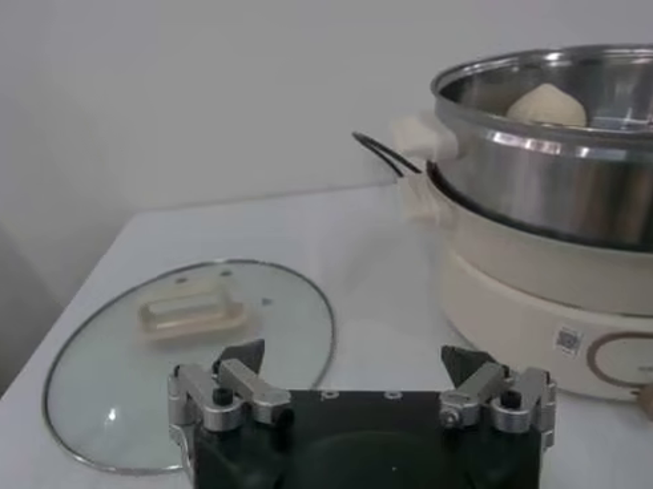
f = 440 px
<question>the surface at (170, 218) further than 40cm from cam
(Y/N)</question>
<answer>Y</answer>
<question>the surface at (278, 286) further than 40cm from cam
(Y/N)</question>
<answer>Y</answer>
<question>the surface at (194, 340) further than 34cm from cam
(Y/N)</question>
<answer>Y</answer>
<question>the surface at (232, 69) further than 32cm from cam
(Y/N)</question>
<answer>Y</answer>
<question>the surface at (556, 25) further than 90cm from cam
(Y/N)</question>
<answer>N</answer>
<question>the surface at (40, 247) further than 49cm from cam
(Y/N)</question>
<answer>Y</answer>
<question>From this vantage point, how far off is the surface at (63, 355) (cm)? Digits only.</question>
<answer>44.7</answer>
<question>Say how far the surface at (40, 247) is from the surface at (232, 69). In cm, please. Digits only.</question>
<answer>44.9</answer>
